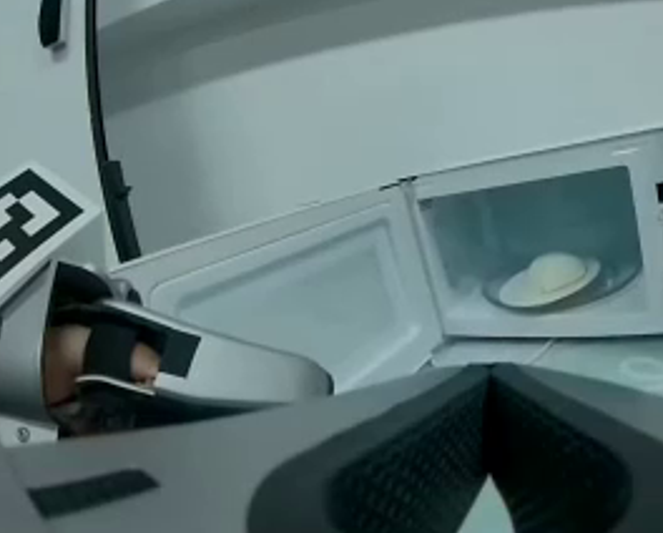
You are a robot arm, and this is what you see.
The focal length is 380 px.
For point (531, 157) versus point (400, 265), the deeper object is point (400, 265).
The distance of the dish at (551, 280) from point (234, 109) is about 80 cm.
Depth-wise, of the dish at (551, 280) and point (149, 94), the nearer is the dish at (551, 280).
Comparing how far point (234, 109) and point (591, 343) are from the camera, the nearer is point (591, 343).
